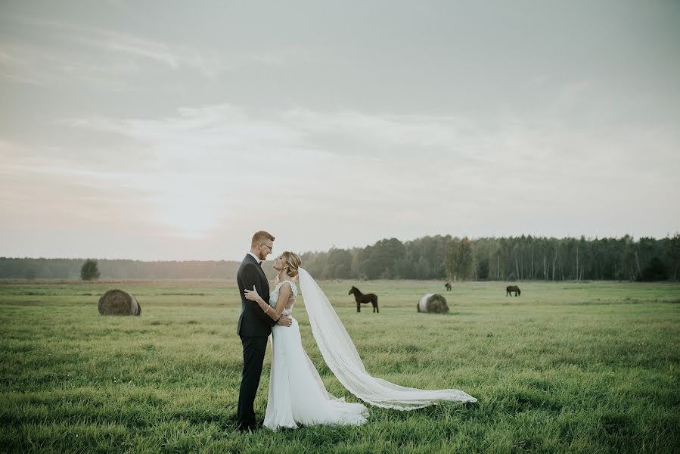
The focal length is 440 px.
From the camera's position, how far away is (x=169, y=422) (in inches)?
269

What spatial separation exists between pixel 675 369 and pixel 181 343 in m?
14.5

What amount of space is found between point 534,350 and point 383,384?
8061 millimetres

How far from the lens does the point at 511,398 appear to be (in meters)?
8.13

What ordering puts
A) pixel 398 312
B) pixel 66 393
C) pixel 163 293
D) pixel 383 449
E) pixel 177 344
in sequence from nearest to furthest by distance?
pixel 383 449
pixel 66 393
pixel 177 344
pixel 398 312
pixel 163 293

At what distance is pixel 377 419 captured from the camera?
23.2 feet

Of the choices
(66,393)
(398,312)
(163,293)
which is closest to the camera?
(66,393)

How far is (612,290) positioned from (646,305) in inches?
1156

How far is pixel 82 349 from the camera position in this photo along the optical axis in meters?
13.6

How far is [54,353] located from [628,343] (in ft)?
60.7

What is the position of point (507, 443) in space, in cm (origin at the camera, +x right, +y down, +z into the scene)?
(234, 302, 614)

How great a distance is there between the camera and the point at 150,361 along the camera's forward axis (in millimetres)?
11984

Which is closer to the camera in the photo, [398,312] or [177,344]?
[177,344]

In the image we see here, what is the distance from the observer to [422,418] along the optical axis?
23.2 feet

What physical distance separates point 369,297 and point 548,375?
21.6 meters

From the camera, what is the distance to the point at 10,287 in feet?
178

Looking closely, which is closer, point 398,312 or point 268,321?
point 268,321

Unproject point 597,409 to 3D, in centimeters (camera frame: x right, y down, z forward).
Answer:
(444, 315, 758)

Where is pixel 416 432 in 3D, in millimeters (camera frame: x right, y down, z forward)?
(1131, 3040, 6504)

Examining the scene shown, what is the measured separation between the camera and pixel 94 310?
2780cm

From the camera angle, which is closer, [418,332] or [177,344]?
[177,344]

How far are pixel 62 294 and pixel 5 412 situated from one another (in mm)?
42280

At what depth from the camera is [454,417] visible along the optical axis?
23.5ft
